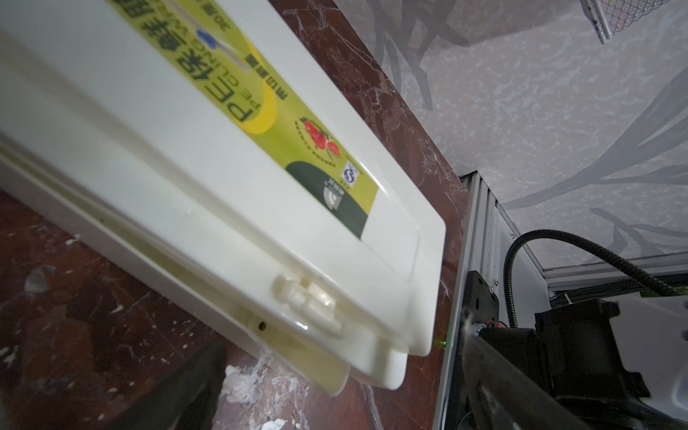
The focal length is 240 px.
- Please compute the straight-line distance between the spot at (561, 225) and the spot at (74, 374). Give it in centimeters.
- 66.3 centimeters
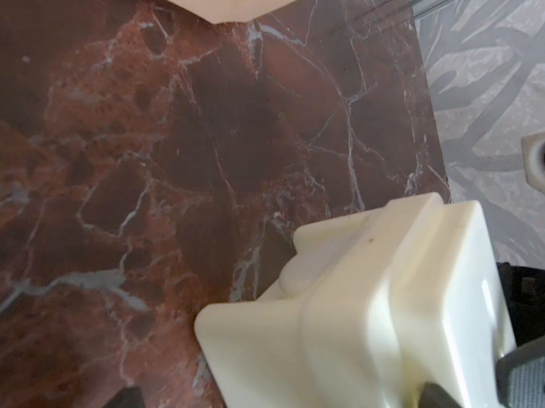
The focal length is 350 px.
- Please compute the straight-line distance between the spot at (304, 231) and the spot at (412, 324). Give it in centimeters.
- 8.8 centimeters
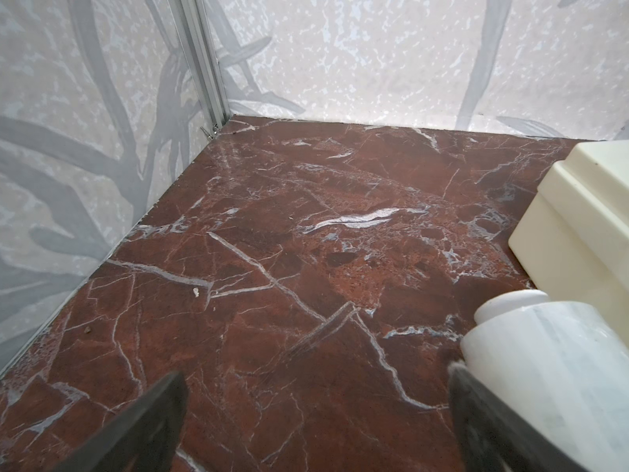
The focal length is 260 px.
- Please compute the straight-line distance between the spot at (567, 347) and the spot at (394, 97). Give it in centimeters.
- 36.6 centimeters
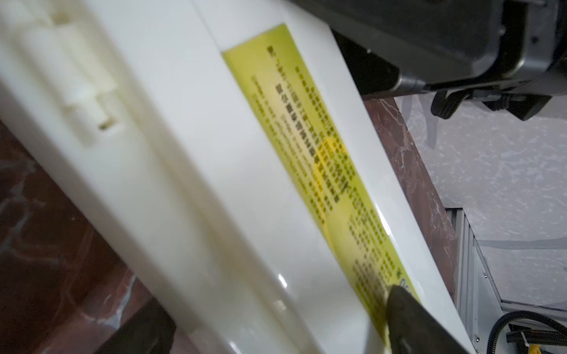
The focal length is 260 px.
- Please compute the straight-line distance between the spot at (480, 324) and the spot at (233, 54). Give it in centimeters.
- 61.2 centimeters
